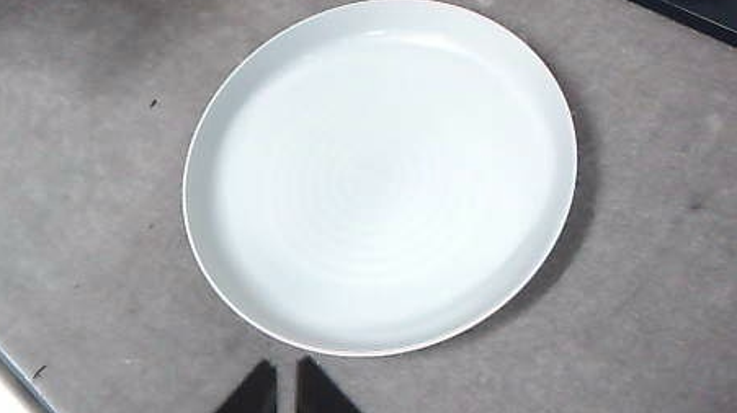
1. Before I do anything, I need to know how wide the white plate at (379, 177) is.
around 7 in
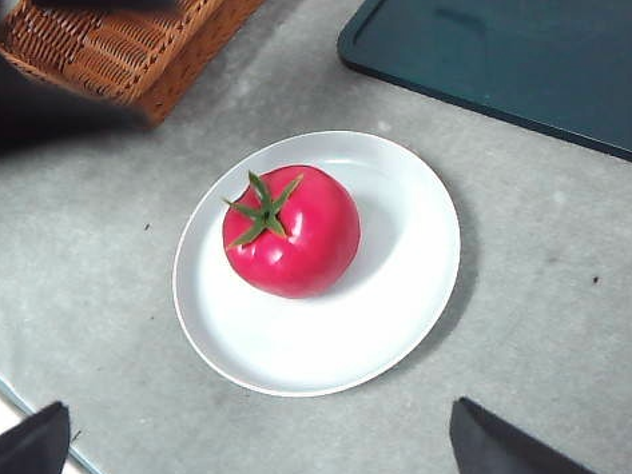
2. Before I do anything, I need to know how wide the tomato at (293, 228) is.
around 3 in
